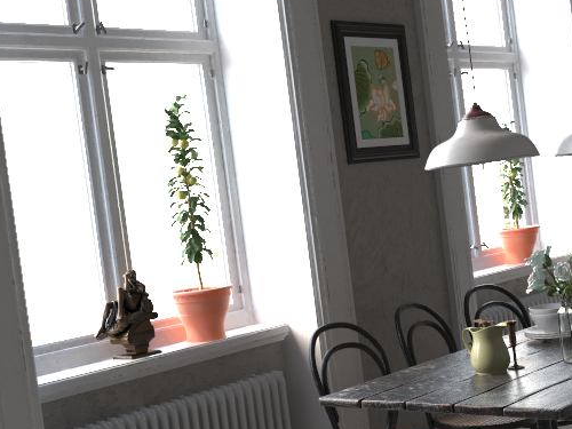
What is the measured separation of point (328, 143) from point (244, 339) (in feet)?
2.92

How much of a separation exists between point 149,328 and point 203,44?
4.22 feet

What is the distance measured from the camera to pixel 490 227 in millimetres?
12525

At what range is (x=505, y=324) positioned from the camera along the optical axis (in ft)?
11.5

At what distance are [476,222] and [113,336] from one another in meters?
2.67

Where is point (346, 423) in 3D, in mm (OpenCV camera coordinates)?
(249, 869, 4180)

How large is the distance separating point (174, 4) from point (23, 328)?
6349 mm

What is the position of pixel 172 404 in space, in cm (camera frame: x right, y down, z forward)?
(-42, 70, 371)

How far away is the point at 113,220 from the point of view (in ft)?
12.8

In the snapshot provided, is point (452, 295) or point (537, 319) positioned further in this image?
point (452, 295)

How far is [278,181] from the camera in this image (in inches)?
166

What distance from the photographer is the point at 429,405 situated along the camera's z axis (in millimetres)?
3157

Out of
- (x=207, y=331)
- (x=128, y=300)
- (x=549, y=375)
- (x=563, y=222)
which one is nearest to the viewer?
(x=549, y=375)

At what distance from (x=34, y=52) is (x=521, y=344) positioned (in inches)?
86.5

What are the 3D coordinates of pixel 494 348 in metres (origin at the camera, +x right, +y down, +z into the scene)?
(0.72, 0.46, 3.49)

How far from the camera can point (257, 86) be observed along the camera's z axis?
13.9ft

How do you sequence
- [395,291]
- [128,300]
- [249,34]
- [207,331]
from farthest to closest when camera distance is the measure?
[395,291]
[249,34]
[207,331]
[128,300]

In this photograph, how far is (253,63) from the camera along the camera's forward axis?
4257 millimetres

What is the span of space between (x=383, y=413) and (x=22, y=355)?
1.86m

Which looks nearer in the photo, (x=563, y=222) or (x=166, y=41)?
(x=166, y=41)

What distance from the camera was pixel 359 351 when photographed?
4.28m

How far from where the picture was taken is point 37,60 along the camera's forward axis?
374 cm
